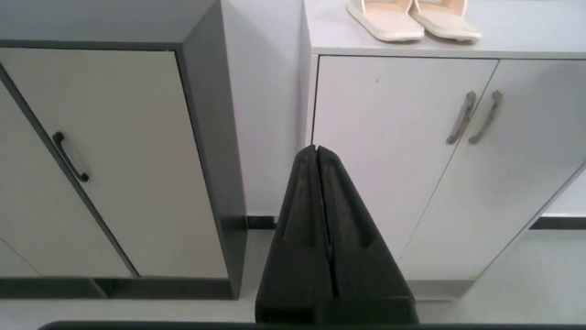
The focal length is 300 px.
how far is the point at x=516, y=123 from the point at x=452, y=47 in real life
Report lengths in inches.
6.5 in.

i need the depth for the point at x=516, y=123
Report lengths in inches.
16.4 in.

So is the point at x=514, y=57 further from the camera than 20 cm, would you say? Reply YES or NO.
YES.

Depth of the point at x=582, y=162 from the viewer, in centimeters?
47.3 cm.

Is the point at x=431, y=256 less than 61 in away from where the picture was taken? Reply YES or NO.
YES.

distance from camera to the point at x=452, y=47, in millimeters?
350 mm.

